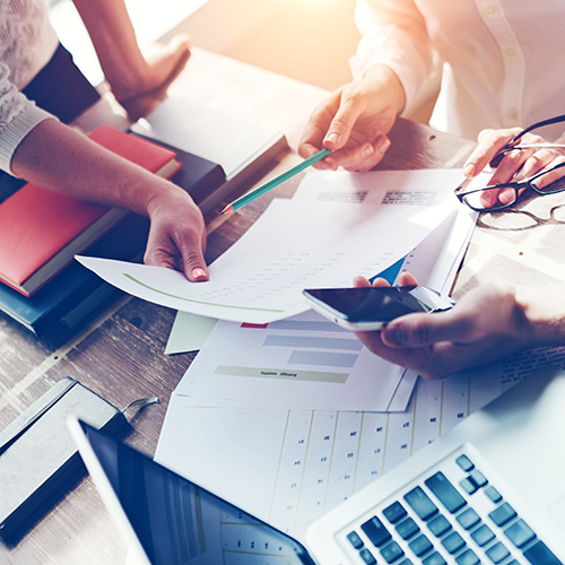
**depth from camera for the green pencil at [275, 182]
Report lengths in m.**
0.698 m

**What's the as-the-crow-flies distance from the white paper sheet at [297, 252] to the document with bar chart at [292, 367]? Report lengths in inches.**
5.5 in

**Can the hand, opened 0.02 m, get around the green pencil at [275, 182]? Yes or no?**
yes

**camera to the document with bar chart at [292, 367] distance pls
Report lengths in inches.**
23.6 in

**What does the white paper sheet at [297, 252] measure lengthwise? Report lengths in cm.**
34.9 cm

